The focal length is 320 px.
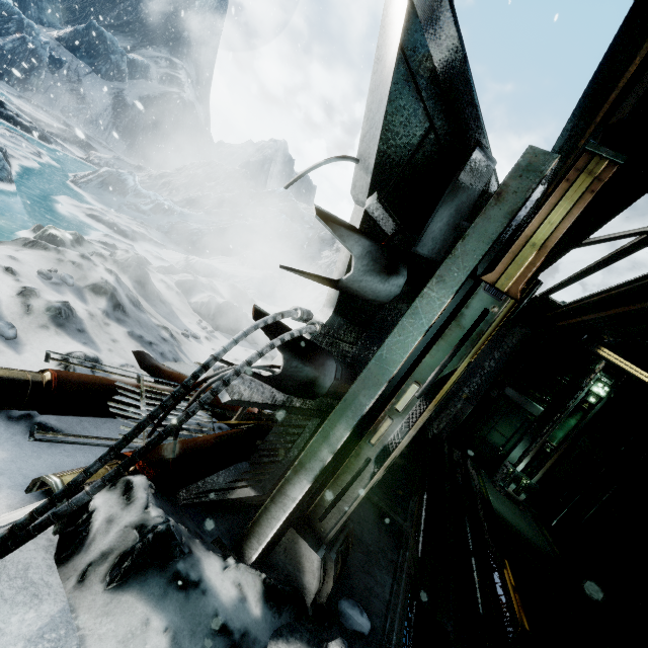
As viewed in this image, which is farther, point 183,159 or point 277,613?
point 183,159

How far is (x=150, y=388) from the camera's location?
106 inches

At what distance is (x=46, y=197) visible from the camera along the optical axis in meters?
9.58

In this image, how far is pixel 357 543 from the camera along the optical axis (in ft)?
8.69

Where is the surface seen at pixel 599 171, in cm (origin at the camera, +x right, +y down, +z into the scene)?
(105, -58, 123)

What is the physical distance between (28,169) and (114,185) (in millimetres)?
2571

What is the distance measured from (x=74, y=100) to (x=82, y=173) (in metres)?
28.1

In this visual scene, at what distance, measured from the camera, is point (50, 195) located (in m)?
9.78

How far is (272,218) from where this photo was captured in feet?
52.4

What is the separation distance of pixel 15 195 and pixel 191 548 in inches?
433

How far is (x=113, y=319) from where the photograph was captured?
3514 millimetres

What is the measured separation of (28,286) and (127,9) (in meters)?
66.5

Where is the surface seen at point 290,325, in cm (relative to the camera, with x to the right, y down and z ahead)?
(-99, 4, 949)

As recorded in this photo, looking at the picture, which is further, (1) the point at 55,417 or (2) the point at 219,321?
(2) the point at 219,321

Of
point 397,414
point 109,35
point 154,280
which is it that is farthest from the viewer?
point 109,35

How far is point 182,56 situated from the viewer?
155 feet

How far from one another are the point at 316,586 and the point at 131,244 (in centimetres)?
1026

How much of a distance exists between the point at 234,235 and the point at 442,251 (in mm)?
13984

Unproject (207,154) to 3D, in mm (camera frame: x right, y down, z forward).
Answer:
(-16445, -23849, 45562)

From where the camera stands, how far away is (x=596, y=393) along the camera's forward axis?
26.7 feet

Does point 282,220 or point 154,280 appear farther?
point 282,220

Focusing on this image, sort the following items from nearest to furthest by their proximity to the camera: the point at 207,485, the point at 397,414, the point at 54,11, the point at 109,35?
the point at 397,414 → the point at 207,485 → the point at 109,35 → the point at 54,11

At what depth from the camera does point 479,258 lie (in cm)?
158
